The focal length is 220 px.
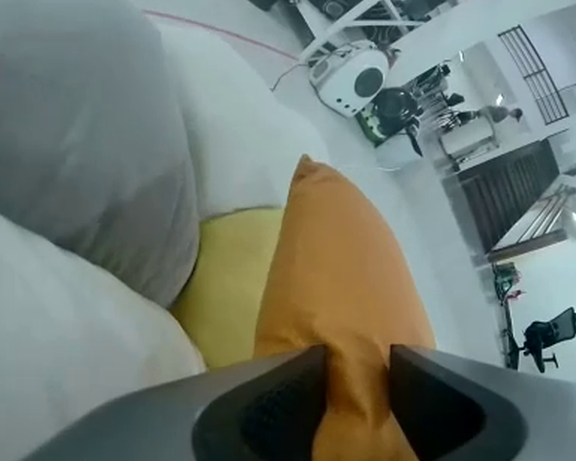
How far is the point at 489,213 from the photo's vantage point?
2.666 metres

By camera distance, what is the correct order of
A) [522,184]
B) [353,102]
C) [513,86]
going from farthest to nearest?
[513,86], [522,184], [353,102]

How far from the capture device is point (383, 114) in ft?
4.169

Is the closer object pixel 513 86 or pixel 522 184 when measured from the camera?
pixel 522 184

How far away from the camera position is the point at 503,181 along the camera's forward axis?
2.809m

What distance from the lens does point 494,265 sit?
281.4 centimetres

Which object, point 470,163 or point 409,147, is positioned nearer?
point 409,147

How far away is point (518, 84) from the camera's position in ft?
11.136

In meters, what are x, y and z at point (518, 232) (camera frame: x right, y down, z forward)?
(3.953, -0.001, 2.637)

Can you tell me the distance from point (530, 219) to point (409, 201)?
12.244ft

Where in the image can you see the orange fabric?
(338, 300)

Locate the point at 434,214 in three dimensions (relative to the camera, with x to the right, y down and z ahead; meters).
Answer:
(1.066, -0.128, 1.431)

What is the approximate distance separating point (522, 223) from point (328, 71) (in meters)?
4.484

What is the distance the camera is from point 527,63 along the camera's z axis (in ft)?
9.851

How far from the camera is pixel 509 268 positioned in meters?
2.687

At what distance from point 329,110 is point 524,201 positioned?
4610mm

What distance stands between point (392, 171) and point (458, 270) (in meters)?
0.936

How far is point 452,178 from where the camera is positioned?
8.375 feet
